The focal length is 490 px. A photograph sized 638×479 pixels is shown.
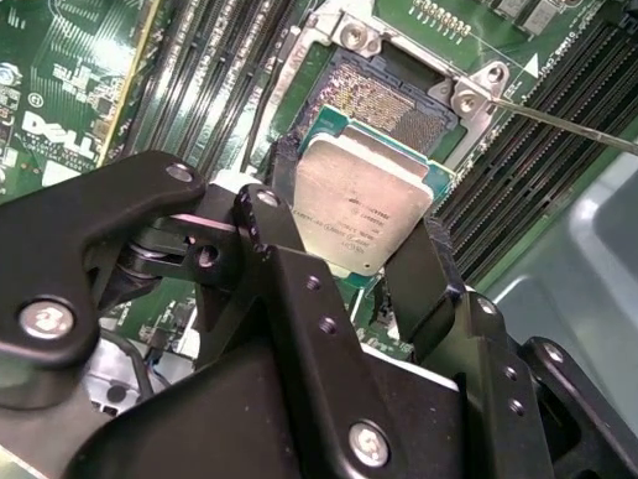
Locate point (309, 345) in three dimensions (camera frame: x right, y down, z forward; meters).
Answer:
(-0.001, 0.016, 0.074)

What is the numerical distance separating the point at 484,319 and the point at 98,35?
14.9cm

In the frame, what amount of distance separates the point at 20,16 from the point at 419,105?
137mm

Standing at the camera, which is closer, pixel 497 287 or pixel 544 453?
pixel 544 453

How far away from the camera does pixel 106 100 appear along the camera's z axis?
0.17m

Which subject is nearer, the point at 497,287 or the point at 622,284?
the point at 622,284

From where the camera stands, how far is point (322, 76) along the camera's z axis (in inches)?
6.55

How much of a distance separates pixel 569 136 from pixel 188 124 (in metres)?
0.14

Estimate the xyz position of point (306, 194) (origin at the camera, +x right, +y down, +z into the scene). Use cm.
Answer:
(-0.4, -1.3, 14.7)

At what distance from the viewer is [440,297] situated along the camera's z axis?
0.13 meters

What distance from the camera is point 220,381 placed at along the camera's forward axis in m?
0.07

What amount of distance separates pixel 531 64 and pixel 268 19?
0.09 m

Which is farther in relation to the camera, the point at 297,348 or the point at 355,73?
the point at 355,73

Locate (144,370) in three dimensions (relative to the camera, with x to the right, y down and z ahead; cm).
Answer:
(-8.0, 6.0, 22.3)

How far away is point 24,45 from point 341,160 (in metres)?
0.12

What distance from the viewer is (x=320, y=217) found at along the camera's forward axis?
0.15 meters

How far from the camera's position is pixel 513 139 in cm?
17.9

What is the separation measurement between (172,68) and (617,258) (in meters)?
0.17

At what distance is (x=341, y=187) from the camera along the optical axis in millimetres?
146

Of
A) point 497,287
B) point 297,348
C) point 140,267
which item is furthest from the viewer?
point 497,287

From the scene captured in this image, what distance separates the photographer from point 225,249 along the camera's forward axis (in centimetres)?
10.9

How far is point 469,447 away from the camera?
0.266 ft

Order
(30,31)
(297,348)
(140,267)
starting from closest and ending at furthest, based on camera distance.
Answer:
(297,348)
(140,267)
(30,31)
